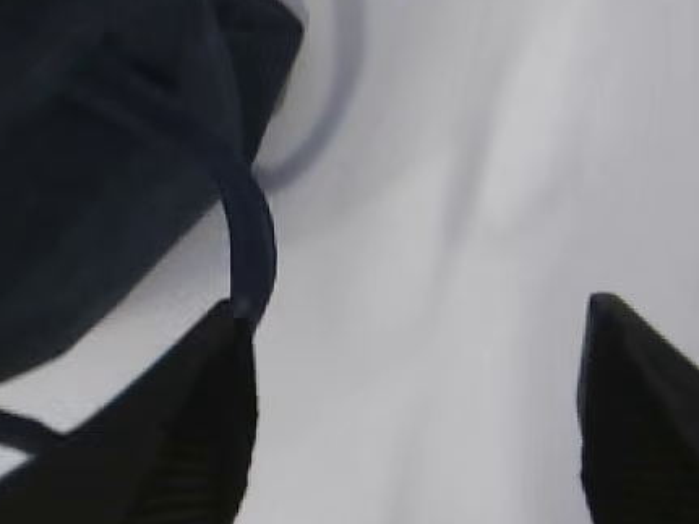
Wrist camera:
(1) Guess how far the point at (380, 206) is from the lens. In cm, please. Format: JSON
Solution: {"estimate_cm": 40.4}
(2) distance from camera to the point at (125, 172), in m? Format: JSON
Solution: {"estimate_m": 0.285}
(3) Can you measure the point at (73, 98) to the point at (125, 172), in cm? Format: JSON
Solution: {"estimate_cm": 4.5}
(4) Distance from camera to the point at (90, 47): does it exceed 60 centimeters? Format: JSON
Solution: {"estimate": false}
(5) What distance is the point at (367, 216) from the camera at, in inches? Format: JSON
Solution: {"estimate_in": 15.9}
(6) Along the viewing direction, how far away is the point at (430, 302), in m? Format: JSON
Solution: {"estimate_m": 0.406}
